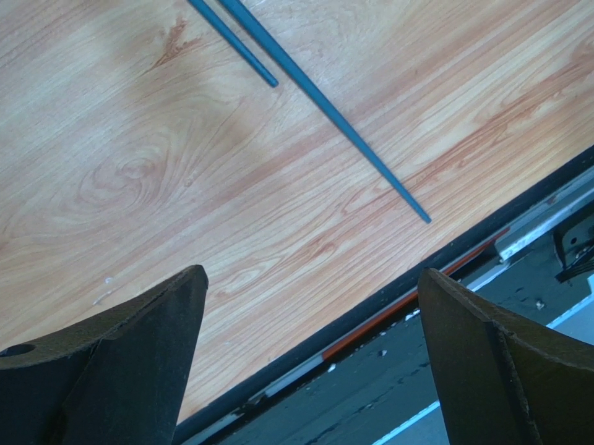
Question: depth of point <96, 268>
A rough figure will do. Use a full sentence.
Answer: The camera sees point <96, 268> at a depth of 9 inches.

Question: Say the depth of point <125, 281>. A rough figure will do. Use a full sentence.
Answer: Point <125, 281> sits 9 inches from the camera.

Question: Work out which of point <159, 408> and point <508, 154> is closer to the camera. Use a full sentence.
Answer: Checking point <159, 408> against point <508, 154>, the one with less depth is point <159, 408>.

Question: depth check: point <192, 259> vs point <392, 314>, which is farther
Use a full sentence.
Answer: Between point <192, 259> and point <392, 314>, the more distant from the lens is point <392, 314>.

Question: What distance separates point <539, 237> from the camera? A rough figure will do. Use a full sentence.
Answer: Point <539, 237> is at a depth of 12 inches.

